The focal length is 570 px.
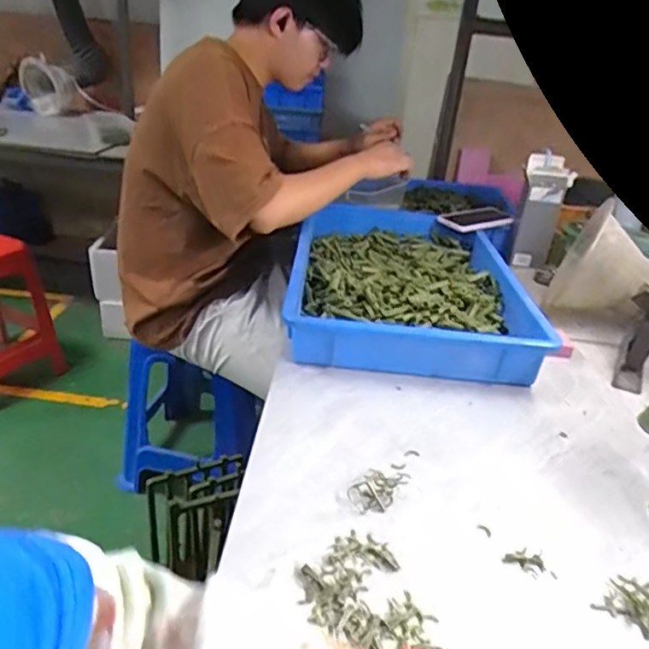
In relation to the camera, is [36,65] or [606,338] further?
[36,65]

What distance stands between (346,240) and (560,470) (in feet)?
2.171

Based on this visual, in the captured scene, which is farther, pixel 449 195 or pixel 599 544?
pixel 449 195

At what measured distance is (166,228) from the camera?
3.719 ft

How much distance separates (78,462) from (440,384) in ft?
5.145

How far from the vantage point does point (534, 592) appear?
1.604 feet

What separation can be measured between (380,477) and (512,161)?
1225 mm

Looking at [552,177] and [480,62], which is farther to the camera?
[480,62]

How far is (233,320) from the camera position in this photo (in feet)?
3.839

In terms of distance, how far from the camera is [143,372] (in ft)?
4.531

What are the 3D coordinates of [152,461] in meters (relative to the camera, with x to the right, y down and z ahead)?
(-0.456, 0.363, 1.513)

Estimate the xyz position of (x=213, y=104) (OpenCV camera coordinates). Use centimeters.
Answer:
(-19.5, -38.4, 99.8)

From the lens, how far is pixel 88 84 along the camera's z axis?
2.016 meters

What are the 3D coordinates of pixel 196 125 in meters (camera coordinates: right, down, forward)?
(-0.222, -0.347, 0.994)

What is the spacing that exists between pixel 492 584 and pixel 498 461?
0.557ft

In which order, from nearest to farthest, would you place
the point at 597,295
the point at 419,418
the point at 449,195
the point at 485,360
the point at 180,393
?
1. the point at 419,418
2. the point at 485,360
3. the point at 597,295
4. the point at 449,195
5. the point at 180,393

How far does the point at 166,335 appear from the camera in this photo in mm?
1201

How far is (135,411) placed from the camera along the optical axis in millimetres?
1434

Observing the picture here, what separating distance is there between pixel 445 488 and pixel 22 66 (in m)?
2.057

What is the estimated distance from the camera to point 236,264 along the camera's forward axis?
1191 mm

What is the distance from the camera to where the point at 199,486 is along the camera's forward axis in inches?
44.24

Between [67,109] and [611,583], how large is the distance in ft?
7.292

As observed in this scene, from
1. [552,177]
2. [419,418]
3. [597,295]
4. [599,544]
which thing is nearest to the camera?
[599,544]
